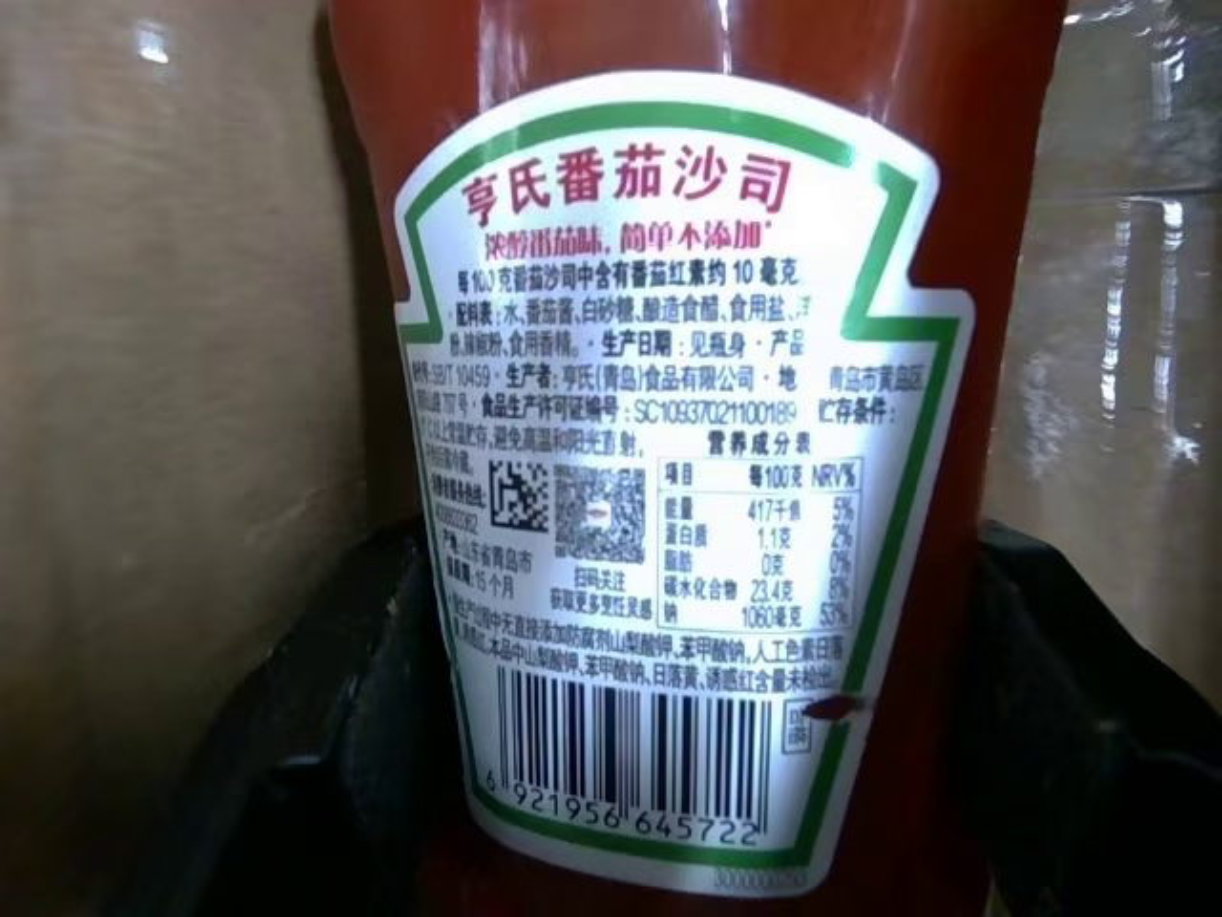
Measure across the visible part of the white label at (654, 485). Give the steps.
Actual size: about 4.5 cm
Endpoints: (422, 485), (930, 485)
Apparent size = 930 - 422 = 508 px
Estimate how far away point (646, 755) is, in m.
0.065
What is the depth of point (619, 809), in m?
0.066
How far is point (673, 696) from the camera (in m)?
0.064
